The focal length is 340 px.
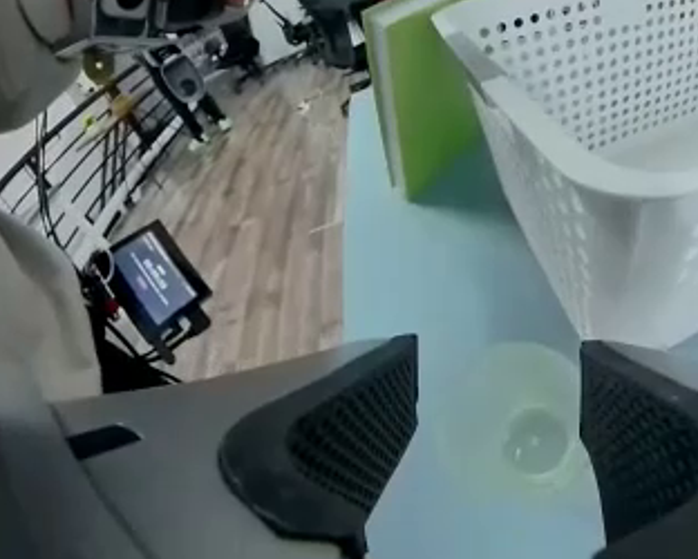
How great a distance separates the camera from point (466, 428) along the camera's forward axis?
261 mm

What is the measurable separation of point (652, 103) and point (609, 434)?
14.57 inches

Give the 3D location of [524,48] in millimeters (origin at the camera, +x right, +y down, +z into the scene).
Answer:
(136, -194, 213)

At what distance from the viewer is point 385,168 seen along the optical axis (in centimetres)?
48.9

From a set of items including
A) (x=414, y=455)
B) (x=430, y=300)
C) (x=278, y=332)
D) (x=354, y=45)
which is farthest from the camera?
(x=354, y=45)

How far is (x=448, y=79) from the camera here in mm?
270

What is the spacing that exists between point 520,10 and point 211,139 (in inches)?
149.31

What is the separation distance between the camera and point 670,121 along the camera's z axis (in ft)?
0.781

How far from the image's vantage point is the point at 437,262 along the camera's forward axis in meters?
0.357

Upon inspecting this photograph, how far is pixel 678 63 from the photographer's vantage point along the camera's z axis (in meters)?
0.187

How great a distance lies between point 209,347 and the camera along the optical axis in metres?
1.623

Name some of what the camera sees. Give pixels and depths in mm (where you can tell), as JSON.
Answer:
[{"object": "light blue table", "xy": [426, 318], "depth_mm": 331}, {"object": "pale green see-through cup", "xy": [520, 423]}]

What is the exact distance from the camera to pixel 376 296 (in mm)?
375

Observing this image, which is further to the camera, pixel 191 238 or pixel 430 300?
pixel 191 238

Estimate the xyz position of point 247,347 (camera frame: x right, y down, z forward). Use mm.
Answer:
(-417, 280, 1511)

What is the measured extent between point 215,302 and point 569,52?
1814mm

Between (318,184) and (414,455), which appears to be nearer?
(414,455)

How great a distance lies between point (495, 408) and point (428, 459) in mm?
66
